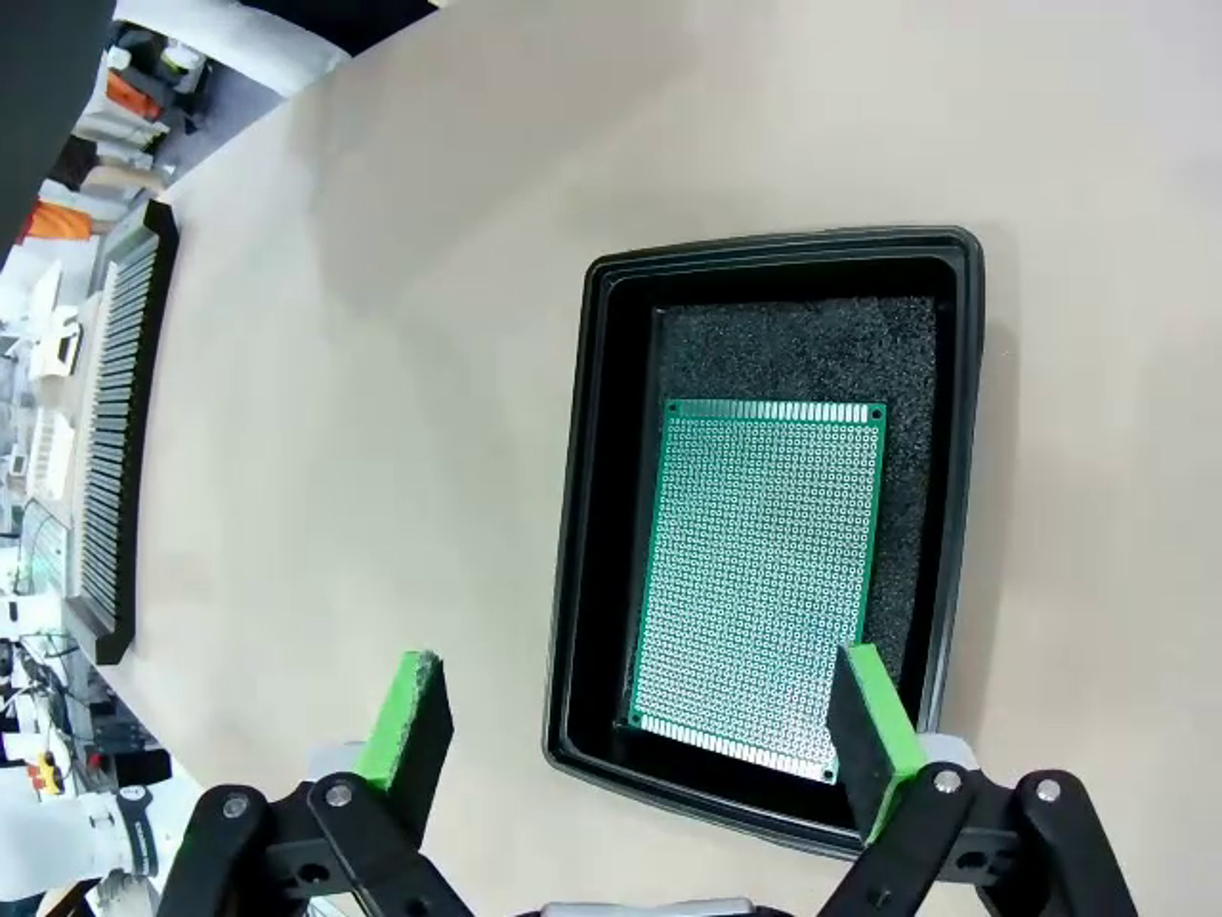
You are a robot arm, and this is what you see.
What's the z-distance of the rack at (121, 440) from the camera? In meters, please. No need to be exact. The rack at (121, 440) sits about 0.57 meters away.
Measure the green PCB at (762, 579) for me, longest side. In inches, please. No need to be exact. 5 inches.
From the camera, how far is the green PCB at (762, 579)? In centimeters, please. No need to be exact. 22 centimeters or so.
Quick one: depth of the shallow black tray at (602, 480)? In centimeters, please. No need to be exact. The shallow black tray at (602, 480) sits about 24 centimeters away.
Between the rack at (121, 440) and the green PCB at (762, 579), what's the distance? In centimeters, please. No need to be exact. The distance is about 65 centimeters.
